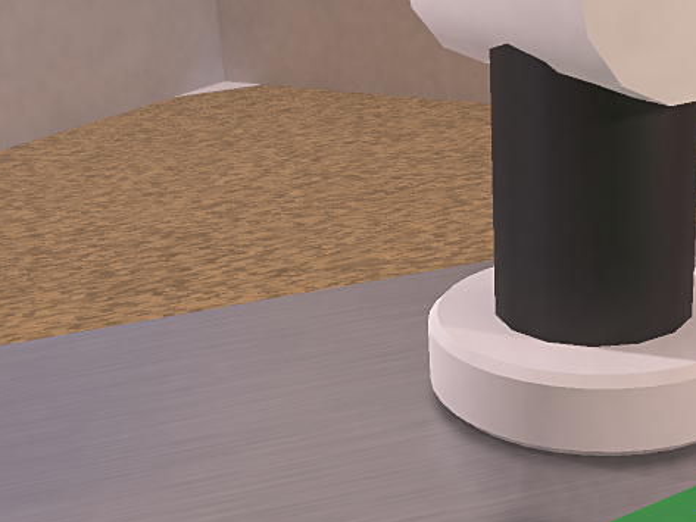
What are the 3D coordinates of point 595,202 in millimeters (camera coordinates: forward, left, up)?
(444, -93, 22)

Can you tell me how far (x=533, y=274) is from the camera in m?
0.47

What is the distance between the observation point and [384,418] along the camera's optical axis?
1.616 ft

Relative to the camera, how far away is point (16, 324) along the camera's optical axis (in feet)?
8.64

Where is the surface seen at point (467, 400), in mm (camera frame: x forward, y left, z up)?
(474, -48, -57)

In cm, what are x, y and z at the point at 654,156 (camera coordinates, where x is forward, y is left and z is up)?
(44.1, -11.4, 3.9)

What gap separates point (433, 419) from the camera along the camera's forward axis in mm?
489

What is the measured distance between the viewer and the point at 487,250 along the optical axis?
2.88 metres

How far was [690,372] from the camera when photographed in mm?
444

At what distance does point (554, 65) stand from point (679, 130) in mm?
55

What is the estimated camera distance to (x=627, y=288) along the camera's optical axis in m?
0.46

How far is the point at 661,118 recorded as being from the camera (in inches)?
17.21

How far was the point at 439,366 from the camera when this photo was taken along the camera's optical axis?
0.49 meters
